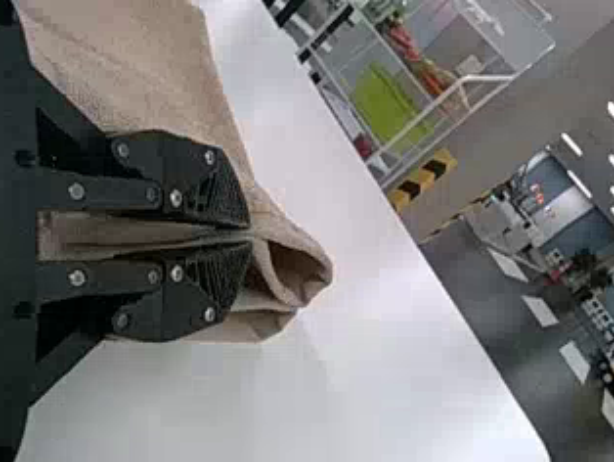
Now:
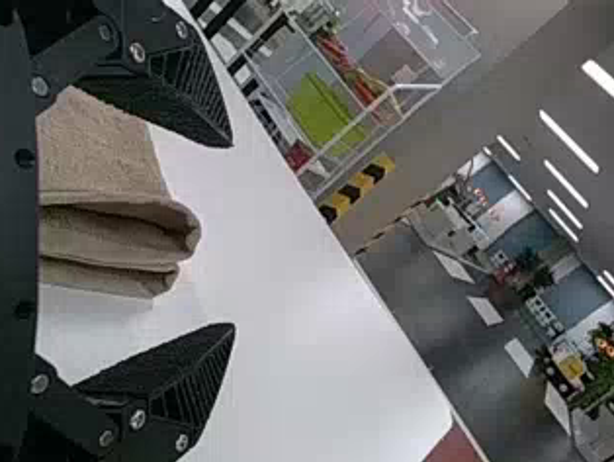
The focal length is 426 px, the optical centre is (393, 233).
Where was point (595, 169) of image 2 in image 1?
out of view
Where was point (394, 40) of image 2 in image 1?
[460, 28]
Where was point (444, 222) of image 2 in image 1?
[499, 218]
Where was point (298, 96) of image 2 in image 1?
[361, 88]
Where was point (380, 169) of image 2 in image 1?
[441, 164]
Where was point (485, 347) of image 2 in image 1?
[539, 349]
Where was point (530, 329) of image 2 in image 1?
[586, 332]
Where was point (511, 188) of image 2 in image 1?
[570, 185]
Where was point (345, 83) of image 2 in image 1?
[411, 74]
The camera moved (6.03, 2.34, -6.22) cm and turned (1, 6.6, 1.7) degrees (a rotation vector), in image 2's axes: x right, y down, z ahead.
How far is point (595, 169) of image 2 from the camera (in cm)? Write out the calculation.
Match in image 1: out of view, so can't triangulate
Estimated depth ≈ 618.6 cm
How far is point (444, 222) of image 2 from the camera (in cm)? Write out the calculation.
Match in image 1: (499, 218)
Lens distortion: small
Without the rotation = (499, 218) rotated by (-1, -6.6, -1.7) degrees = (448, 223)
Shift in x = 448 - 444 = 4 px, too small to triangulate
Estimated depth ≈ 738.5 cm
